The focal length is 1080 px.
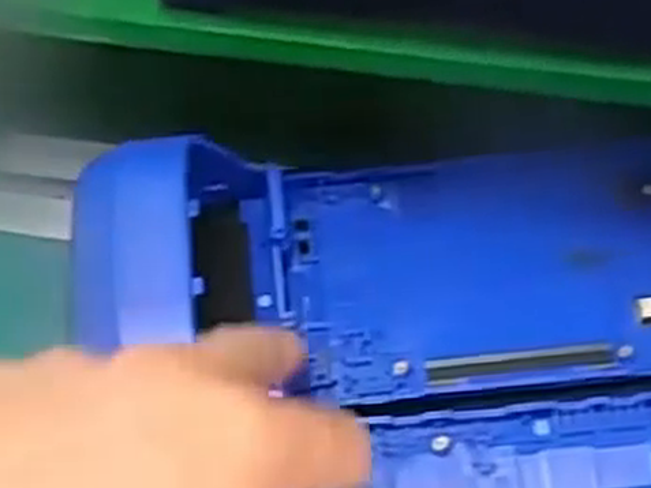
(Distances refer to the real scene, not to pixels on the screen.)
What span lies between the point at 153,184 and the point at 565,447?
5.74 inches

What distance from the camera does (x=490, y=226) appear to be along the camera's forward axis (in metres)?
0.360

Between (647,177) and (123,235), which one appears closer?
(123,235)

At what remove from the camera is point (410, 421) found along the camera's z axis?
1.078 ft

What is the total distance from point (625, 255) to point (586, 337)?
30 millimetres

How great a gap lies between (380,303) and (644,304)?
8.2cm

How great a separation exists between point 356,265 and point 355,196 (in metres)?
0.025

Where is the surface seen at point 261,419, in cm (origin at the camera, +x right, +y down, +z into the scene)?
(-1.2, 3.3, 20.4)

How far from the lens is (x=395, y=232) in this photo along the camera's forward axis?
1.182ft

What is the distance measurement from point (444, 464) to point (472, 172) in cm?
10.1

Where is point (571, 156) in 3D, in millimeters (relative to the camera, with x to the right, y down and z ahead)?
(82, -29, 364)

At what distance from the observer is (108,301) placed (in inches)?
11.80

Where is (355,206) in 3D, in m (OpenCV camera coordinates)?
(0.010, -0.013, 0.363)

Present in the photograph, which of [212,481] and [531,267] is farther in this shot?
[531,267]

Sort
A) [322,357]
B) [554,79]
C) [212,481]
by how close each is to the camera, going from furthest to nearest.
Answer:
[322,357]
[554,79]
[212,481]

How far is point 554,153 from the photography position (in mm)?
365

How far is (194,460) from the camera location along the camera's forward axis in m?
0.189

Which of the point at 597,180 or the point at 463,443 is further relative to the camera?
the point at 597,180

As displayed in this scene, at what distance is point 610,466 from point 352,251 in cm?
10.4

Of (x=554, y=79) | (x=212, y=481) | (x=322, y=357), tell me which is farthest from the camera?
(x=322, y=357)

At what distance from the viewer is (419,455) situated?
1.064 ft

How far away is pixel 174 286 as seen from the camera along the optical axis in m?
0.301

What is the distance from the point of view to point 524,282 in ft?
1.152
